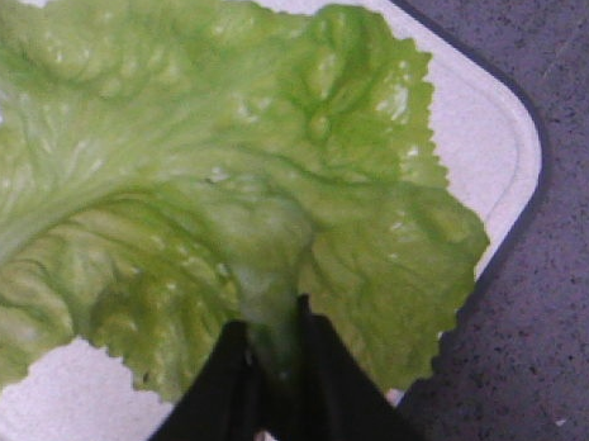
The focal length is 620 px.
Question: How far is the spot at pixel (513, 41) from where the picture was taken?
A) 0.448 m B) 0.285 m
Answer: B

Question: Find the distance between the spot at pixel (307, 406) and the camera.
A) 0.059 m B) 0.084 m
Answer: B

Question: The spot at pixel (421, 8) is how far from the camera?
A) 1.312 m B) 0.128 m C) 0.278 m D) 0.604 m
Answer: C

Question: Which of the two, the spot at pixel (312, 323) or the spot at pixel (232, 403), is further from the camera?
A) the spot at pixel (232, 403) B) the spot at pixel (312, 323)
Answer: B

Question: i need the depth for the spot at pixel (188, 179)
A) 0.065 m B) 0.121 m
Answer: B

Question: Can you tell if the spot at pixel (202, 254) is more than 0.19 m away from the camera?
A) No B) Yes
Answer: A

